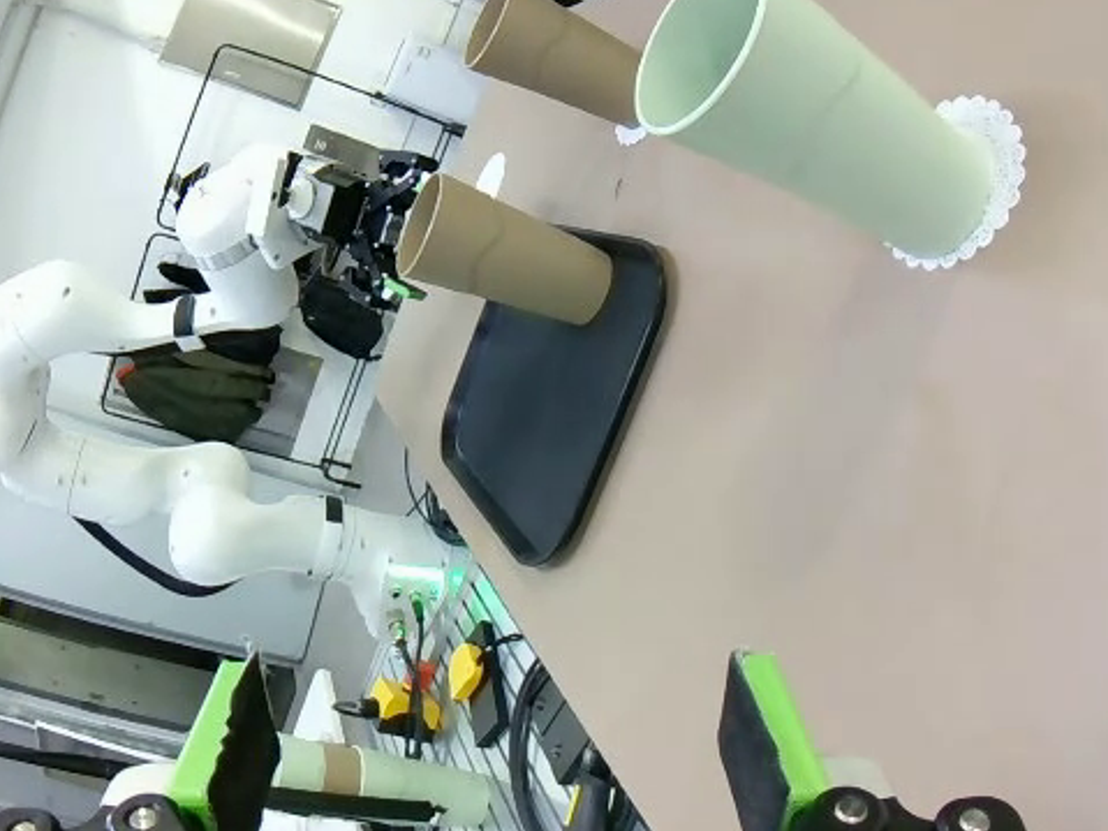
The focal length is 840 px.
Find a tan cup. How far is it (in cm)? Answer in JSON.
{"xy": [463, 241], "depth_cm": 60.3}
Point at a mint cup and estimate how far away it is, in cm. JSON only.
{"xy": [752, 77], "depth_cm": 27.4}
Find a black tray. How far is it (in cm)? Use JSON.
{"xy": [547, 390], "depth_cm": 71.5}
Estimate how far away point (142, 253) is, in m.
4.056
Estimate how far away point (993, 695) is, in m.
0.273
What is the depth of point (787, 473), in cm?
42.5
